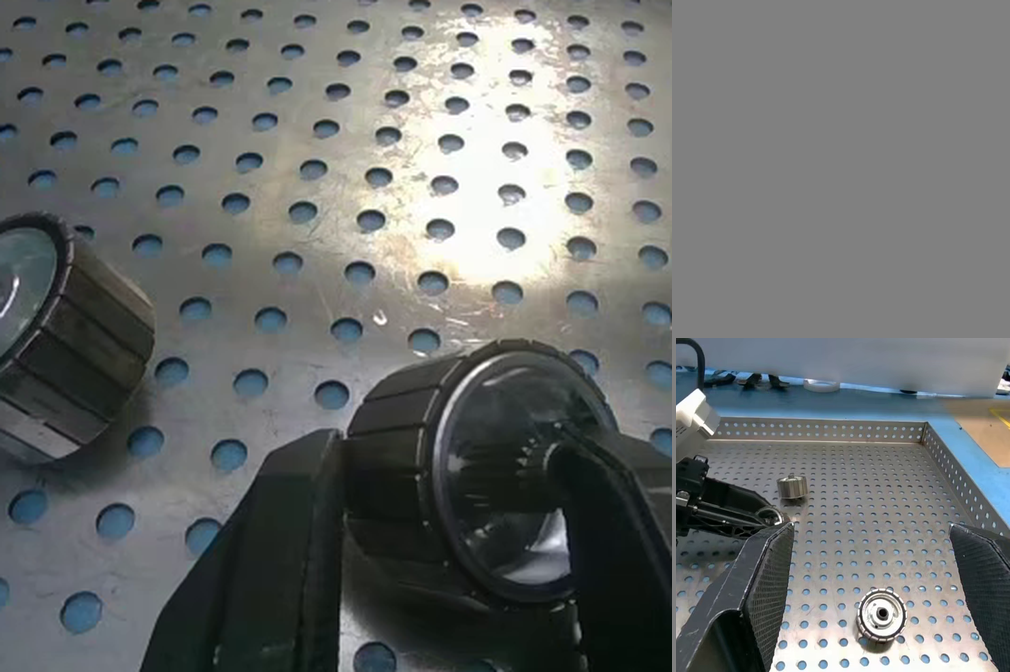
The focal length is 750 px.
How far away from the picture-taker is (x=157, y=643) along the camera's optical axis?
6.8 centimetres

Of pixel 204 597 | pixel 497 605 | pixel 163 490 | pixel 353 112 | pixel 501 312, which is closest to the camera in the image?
pixel 204 597

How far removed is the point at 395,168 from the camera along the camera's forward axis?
0.172 m

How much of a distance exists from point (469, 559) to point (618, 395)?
0.166 feet

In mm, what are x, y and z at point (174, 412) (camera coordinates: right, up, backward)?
(-29, -14, -133)

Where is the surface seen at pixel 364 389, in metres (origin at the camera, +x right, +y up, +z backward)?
(0.006, -0.010, -0.133)

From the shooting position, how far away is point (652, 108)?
0.183m

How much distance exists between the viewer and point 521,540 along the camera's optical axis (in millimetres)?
105

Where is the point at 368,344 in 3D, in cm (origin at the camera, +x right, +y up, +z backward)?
(0.7, -0.2, -14.0)

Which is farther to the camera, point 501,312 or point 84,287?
point 501,312

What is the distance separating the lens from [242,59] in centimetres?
19.9

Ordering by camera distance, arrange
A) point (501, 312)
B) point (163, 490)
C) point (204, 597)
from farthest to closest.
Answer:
1. point (501, 312)
2. point (163, 490)
3. point (204, 597)

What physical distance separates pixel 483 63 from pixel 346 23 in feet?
0.134

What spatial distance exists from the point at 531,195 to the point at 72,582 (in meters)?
0.121

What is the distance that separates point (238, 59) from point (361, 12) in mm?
39

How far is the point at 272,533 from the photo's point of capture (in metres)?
0.079

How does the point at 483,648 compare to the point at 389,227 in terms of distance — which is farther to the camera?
the point at 389,227

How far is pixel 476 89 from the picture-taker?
190 millimetres

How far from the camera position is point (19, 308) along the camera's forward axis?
0.373ft

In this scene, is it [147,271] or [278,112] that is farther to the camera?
[278,112]

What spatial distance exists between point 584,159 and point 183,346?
10.2 cm

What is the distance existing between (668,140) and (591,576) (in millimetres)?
123

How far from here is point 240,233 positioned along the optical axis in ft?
0.524
